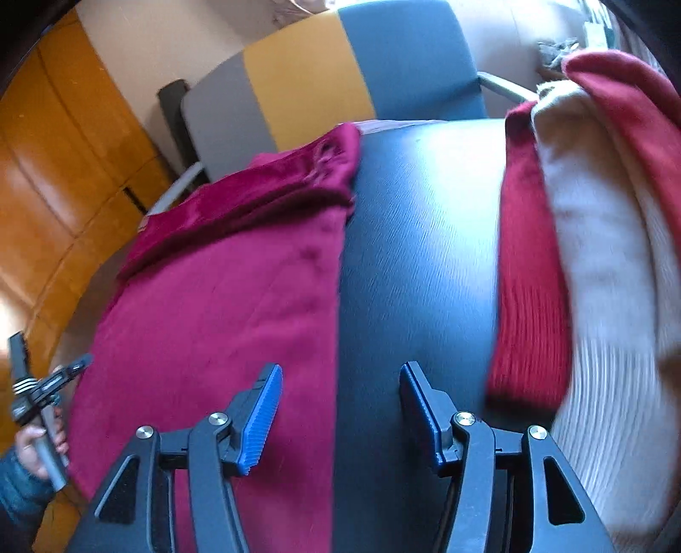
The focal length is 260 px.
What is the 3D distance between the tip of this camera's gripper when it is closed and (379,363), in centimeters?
2.0

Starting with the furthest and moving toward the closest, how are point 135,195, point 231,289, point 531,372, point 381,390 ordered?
point 135,195 → point 231,289 → point 381,390 → point 531,372

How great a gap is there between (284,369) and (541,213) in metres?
0.19

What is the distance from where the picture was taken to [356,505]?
9.2cm

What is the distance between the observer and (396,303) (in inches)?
5.90

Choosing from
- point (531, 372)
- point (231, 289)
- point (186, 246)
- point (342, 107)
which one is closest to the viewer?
point (531, 372)

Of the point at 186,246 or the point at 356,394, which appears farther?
the point at 186,246

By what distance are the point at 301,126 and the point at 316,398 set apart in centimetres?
91.4

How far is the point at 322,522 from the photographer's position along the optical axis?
90 millimetres

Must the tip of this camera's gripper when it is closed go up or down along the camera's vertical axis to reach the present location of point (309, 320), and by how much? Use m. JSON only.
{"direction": "up", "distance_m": 0.023}

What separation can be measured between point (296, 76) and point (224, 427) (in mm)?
963

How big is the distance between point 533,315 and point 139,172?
1683 mm

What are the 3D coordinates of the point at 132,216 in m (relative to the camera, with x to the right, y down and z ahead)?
(-1.100, -0.436, 1.010)

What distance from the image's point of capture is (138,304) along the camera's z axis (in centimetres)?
23.0

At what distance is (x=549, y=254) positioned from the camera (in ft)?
0.37

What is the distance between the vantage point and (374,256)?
179 mm

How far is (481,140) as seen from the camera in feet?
0.77

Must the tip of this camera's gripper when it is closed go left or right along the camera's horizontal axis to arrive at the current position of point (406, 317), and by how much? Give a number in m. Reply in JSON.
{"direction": "right", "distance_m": 0.036}

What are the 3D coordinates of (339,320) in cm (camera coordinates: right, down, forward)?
(0.0, 1.3, 15.8)

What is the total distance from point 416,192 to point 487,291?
11.9 centimetres

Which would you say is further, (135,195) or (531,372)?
(135,195)

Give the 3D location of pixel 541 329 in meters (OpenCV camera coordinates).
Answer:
(0.095, 0.015, 0.096)

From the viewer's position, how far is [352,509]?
0.09 metres

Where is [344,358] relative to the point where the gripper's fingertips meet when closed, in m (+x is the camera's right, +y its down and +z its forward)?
(0.002, -0.004, 0.012)

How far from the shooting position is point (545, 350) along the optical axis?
0.09m

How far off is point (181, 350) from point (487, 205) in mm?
261

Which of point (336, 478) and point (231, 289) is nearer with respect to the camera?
point (336, 478)
